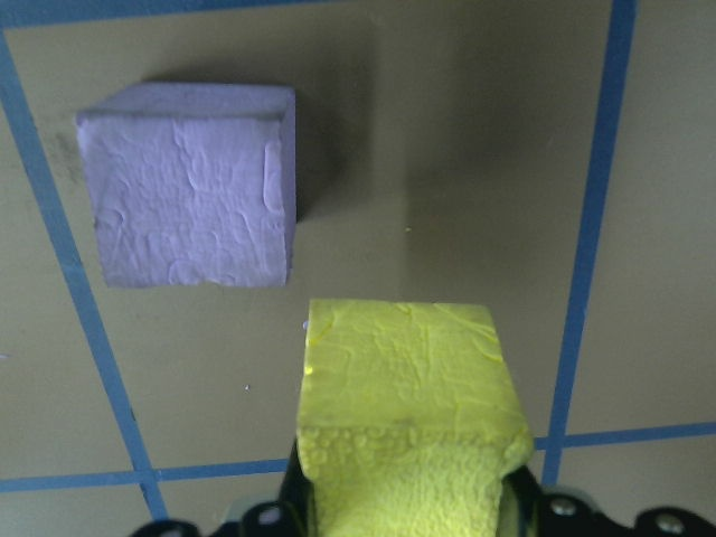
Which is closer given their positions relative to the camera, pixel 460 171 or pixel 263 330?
pixel 460 171

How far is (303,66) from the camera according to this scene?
19.3 centimetres

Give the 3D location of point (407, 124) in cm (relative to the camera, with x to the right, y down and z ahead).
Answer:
(1.8, -5.7, 20.5)

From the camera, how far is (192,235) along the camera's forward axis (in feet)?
0.520

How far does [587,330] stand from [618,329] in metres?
0.015

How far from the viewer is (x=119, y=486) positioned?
292 mm

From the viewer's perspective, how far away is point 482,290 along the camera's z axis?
243 mm

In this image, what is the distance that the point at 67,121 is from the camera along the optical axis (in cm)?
19.9

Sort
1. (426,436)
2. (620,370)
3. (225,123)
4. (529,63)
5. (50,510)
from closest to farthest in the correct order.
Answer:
1. (426,436)
2. (225,123)
3. (529,63)
4. (620,370)
5. (50,510)

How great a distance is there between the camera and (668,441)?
29.6 centimetres

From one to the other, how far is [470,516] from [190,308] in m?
0.160

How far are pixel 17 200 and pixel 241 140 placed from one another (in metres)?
0.127

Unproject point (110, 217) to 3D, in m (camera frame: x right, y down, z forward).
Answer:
(-0.075, -0.015, 0.154)

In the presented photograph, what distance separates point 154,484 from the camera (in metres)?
0.293

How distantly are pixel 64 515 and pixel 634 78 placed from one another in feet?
1.214

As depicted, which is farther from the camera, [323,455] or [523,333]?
[523,333]

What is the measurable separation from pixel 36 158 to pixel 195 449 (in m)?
0.166

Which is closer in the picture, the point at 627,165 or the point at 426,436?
the point at 426,436

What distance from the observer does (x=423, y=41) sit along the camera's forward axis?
7.53 inches

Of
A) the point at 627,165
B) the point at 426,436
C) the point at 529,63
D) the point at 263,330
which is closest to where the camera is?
the point at 426,436

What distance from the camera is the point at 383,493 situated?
12.6 cm

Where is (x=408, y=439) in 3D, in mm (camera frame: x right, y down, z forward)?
(11, 40, 120)

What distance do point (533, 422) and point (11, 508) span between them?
30.2 cm
